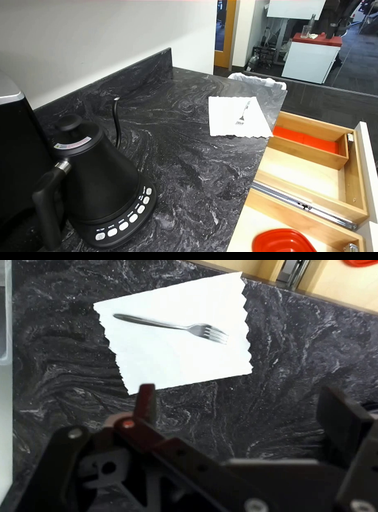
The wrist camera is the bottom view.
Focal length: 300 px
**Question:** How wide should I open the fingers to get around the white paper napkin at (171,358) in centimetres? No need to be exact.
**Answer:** approximately 24 cm

